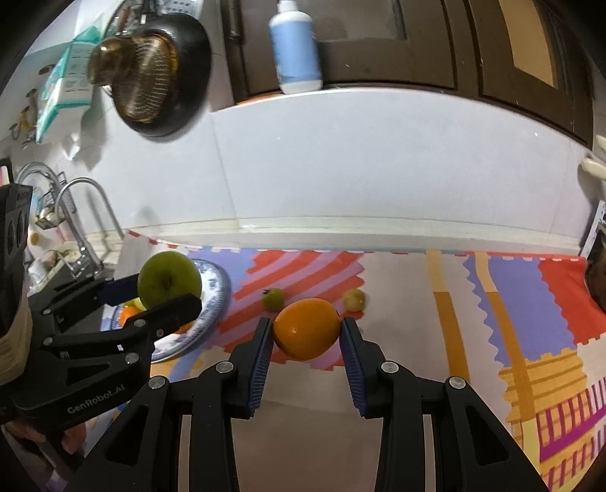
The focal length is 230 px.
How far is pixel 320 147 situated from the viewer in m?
0.286

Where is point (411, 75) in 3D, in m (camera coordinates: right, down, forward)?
(0.156, -0.275, 0.239)

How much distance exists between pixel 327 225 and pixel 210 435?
0.334 metres

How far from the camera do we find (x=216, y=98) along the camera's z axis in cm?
27.4

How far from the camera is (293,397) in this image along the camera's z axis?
0.198 m

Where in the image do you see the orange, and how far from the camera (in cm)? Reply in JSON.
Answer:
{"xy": [307, 328], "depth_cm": 10.5}

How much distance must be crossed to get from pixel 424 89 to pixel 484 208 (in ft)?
0.664

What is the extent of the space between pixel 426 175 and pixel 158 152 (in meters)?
0.442

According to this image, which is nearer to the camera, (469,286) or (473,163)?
(473,163)

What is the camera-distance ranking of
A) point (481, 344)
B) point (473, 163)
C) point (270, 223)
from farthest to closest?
point (270, 223), point (473, 163), point (481, 344)

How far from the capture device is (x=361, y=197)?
0.319 m

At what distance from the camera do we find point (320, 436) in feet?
0.535

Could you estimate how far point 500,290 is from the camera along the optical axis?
0.835 feet

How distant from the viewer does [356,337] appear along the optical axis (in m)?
0.094

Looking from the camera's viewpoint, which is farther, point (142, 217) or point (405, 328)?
point (142, 217)

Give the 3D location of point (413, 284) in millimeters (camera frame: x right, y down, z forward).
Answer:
(147, 33, 295)

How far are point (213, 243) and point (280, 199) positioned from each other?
16.1 cm

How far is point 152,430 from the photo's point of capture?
40mm
